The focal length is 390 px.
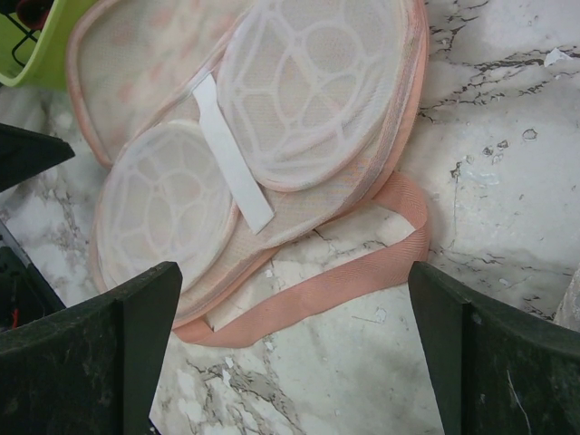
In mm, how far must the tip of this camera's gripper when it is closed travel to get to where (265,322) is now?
115

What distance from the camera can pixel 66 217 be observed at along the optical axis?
469 millimetres

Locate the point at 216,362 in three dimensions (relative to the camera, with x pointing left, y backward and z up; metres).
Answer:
(0.051, -0.275, -0.101)

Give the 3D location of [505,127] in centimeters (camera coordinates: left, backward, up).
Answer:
(-10.3, -18.2, 4.3)

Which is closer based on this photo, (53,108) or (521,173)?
(521,173)

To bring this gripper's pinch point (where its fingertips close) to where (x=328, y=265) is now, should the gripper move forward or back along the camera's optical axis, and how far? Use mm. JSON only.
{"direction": "forward", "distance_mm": 82}

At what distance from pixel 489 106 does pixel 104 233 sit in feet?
1.013

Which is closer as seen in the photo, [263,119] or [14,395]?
[14,395]

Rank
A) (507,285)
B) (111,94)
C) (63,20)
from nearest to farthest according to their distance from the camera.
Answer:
(507,285), (63,20), (111,94)

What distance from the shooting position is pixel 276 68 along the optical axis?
0.899 feet

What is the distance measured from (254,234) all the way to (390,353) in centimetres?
11.5

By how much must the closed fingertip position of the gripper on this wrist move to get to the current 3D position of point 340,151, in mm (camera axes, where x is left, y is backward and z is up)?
(-27, -65, 55)

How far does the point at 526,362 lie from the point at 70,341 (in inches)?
3.51

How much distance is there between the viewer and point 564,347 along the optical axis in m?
0.064

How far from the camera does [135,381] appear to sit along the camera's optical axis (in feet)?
0.369

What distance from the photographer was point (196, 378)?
284 millimetres

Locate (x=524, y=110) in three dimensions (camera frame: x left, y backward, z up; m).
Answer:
(-0.110, -0.178, 0.051)

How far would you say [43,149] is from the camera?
0.322m

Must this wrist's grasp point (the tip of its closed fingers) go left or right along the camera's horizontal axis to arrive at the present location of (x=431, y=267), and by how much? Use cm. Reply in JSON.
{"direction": "right", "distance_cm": 4.8}

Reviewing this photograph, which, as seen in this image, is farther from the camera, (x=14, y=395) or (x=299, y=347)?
(x=299, y=347)

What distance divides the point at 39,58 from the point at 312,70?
29.4 centimetres

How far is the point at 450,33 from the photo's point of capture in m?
0.208

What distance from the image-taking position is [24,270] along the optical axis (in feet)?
1.668

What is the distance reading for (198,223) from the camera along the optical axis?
308 mm

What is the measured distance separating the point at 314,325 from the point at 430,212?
0.308 feet

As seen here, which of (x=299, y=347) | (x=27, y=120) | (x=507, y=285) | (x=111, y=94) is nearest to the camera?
(x=507, y=285)

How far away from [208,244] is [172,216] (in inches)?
2.30
